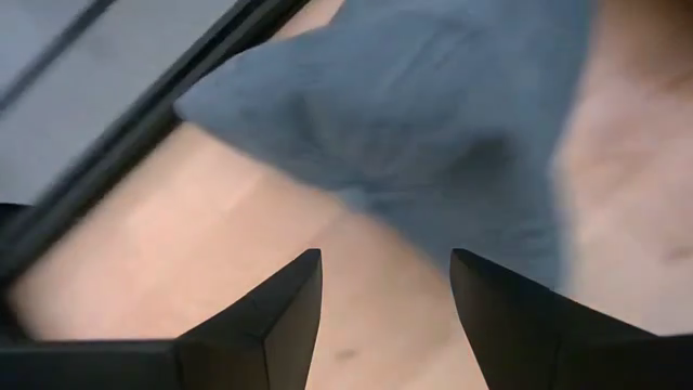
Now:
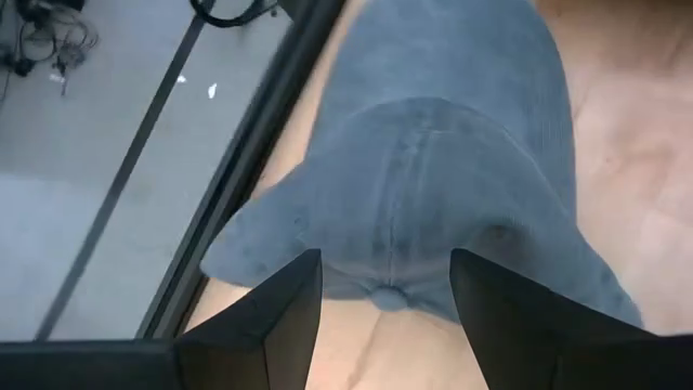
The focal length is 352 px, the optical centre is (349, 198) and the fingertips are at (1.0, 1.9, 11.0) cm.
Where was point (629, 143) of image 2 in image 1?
[611, 143]
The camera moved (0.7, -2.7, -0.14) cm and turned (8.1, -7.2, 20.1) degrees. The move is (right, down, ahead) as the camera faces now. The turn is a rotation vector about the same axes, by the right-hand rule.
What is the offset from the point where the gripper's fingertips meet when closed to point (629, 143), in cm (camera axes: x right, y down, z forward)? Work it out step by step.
In image 1: (611, 143)
Lens distortion: small
Without the rotation = (611, 143) rotated by (-8.1, 7.2, -20.1) degrees = (646, 89)
Disparity in y = 89 - 143 = -54 px
Pixels from centre = 89 - 198 = -109 px
Depth = (focal length * move down - pixels from centre * move ahead) / disparity = (352 * (-2.7) - (-109) * (-0.14)) / (-54) = (-950.4 - 15.26) / (-54) = -965.66 / (-54) = 17.9 cm
Right of the camera ≈ 14.5 cm
Down from the camera ≈ -2.9 cm
From the fingertips = (right, down, depth) - fingertips = (14.5, -2.9, 17.9) - (1.0, 1.9, 11.0) = (13.5, -4.8, 6.9) cm
Between the fingers? no
